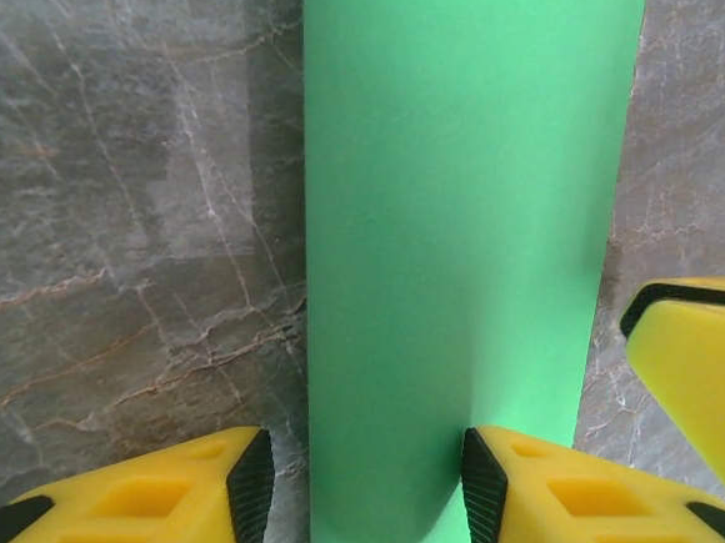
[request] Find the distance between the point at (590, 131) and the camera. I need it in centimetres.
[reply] 10.3 cm.
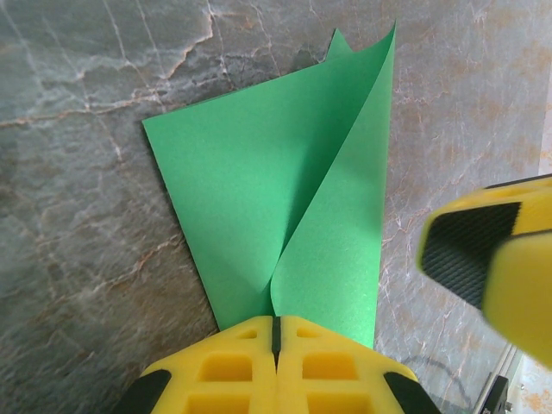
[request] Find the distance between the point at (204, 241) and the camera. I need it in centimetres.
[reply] 7.6 cm.
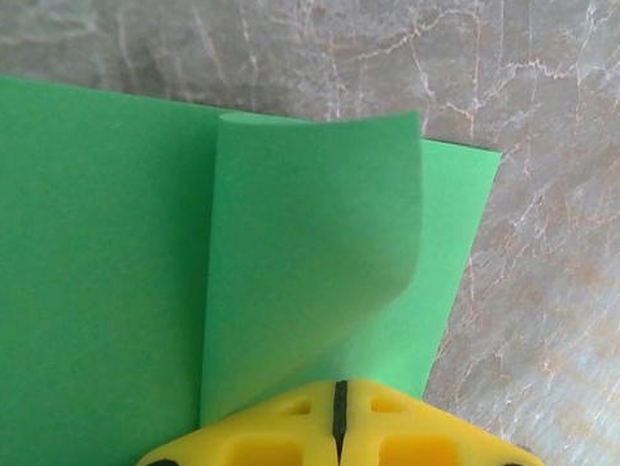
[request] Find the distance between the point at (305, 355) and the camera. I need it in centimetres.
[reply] 8.3 cm.
